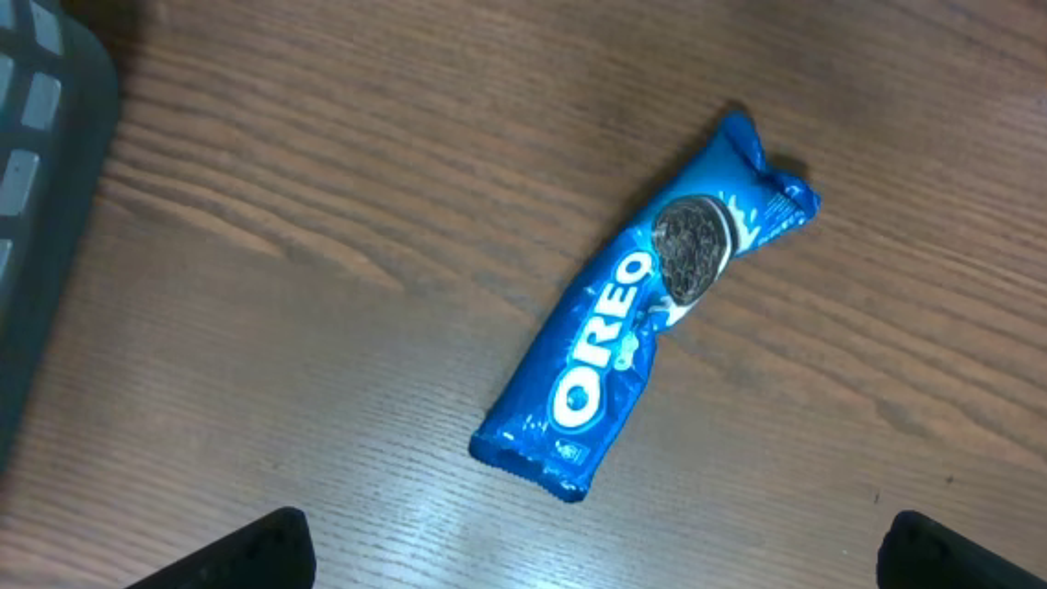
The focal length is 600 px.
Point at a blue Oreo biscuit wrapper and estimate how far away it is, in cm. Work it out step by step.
Pixel: (733, 203)
Edges: (511, 470), (766, 160)
Span in pixels = sqrt((766 - 511)**2 + (470 - 160)**2) = 401 px
True span ~ 18.6 cm
Depth = focal length * true span / span in pixels = 600 * 18.6 / 401 = 27.8 cm
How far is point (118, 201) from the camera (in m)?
0.287
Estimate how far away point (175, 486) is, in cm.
29.6
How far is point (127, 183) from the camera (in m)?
0.287
